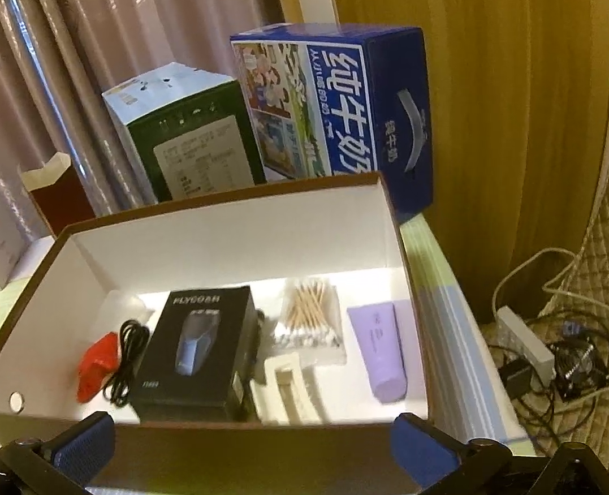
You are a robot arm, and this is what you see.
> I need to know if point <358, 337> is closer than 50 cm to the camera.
yes
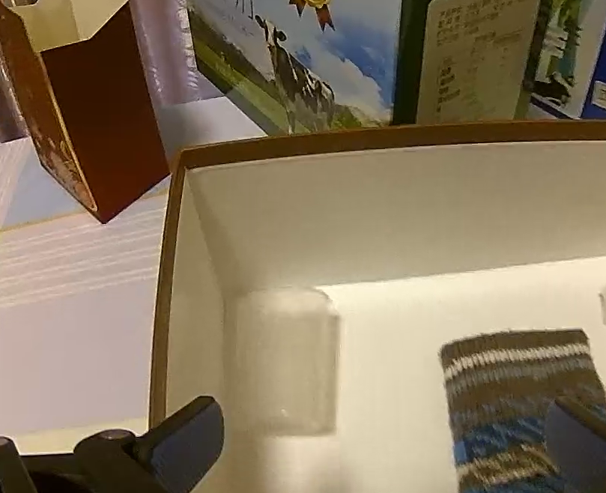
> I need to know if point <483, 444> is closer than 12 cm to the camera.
no
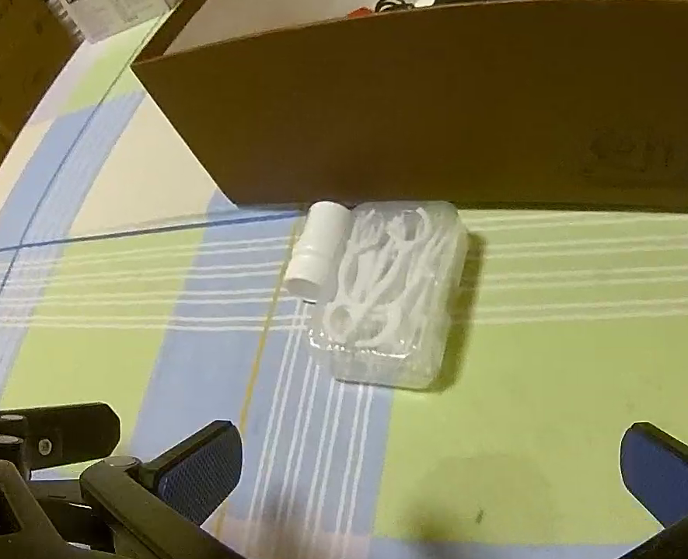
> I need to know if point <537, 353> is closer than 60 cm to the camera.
yes
